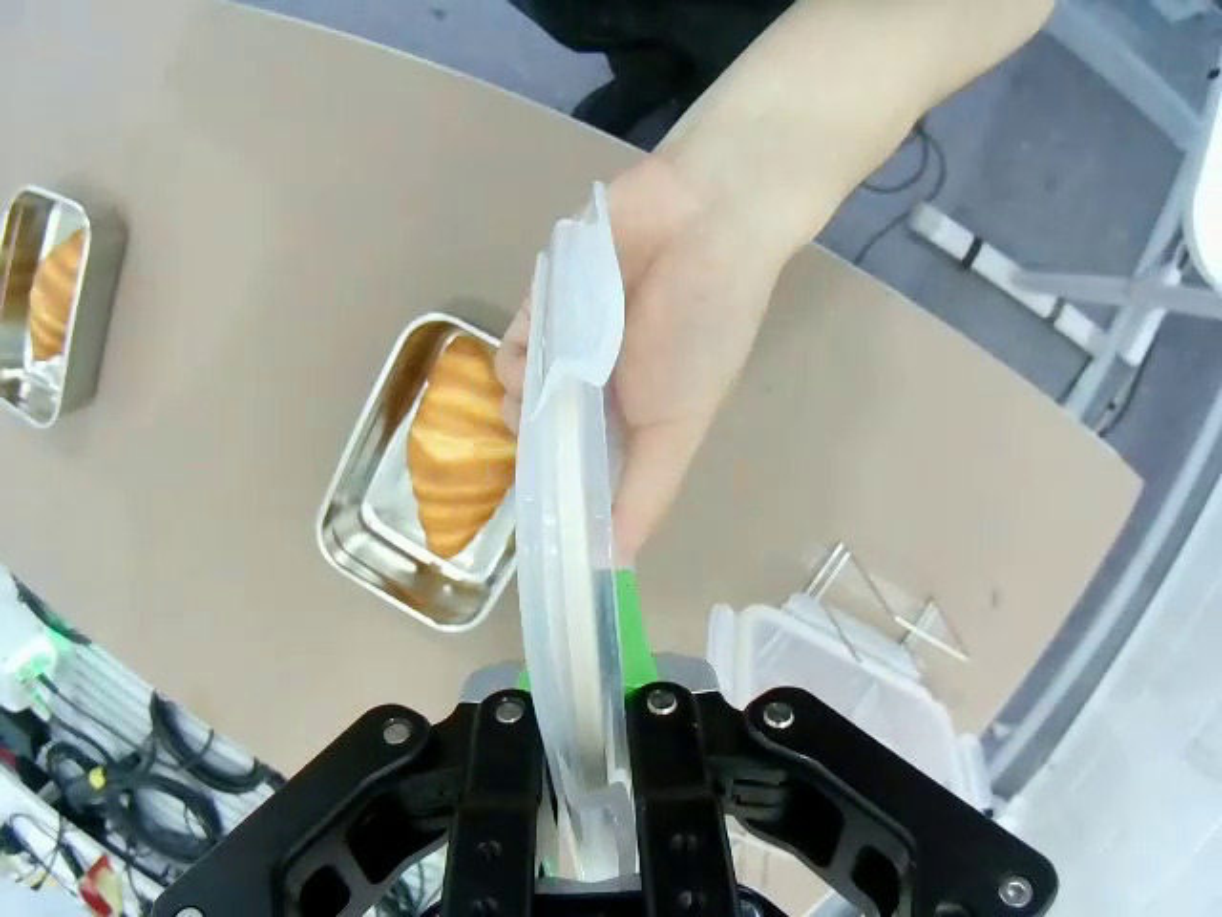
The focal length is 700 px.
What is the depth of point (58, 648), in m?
0.71
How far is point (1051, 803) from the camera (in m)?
1.30
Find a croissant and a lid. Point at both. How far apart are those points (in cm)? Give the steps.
Croissant: pixel (461, 440), depth ≈ 41.2 cm
Lid: pixel (554, 629), depth ≈ 10.8 cm
Gap in the image plane ≈ 9.2 cm
Depth gap = 41.2 - 10.8 = 30.4 cm
Straight-line distance = √(gap in the image plane² + depth gap²) = √(9.2² + 30.4²) = 31.8 cm
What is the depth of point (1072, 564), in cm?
44.5
